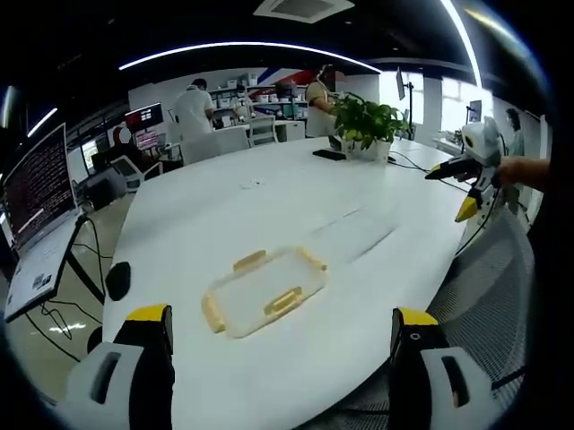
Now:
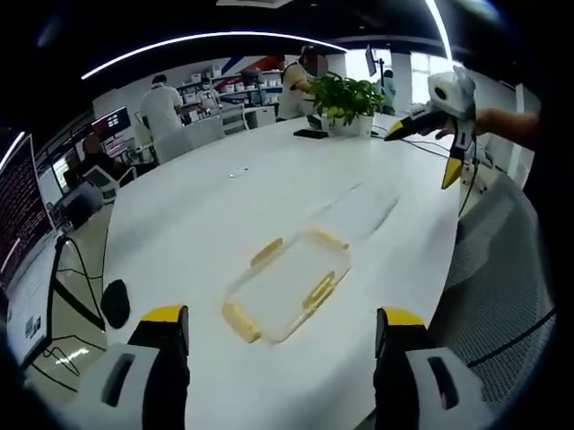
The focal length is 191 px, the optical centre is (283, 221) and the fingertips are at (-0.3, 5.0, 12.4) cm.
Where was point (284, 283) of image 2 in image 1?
[258, 290]
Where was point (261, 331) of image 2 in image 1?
[225, 324]
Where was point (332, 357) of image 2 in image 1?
[285, 361]
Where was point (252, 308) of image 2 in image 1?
[225, 305]
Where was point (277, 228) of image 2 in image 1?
[268, 241]
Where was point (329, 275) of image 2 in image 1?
[294, 290]
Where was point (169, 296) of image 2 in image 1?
[164, 283]
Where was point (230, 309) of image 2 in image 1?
[206, 301]
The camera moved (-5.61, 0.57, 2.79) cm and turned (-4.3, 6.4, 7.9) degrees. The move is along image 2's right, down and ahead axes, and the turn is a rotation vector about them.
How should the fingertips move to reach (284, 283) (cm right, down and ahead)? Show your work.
In image 1: (258, 290)
Lens distortion: small
Without the rotation = (258, 290) rotated by (4.3, -6.4, -7.9) degrees = (246, 280)
Disparity in x = 246 − 284 = -38 px
Pixels from centre = 246 − 283 = -37 px
Depth = (focal length × move right − pixels from centre × move ahead) ÷ disparity = (191 × (-5.61) − (-37) × 2.79) ÷ (-38) = (-1071.51 − (-103.23)) ÷ (-38) = -968.28 ÷ (-38) = 25.5 cm
Right of the camera ≈ 0.1 cm
Down from the camera ≈ 8.6 cm
From the fingertips = (right, down, depth) − fingertips = (0.1, 8.6, 25.5) − (-0.3, 5.0, 12.4) = (0.4, 3.6, 13.1) cm
Would closing now pinch that exact spot? no
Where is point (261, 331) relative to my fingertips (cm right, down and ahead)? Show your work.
In image 1: (225, 324)
Lens distortion: too large to triangulate
Estimated depth ≈ 20.3 cm
Right of the camera ≈ -2.7 cm
Down from the camera ≈ 13.3 cm
From the fingertips = (right, down, depth) − fingertips = (-2.7, 13.3, 20.3) − (-0.3, 5.0, 12.4) = (-2.4, 8.3, 7.9) cm
Would closing now pinch that exact spot? no
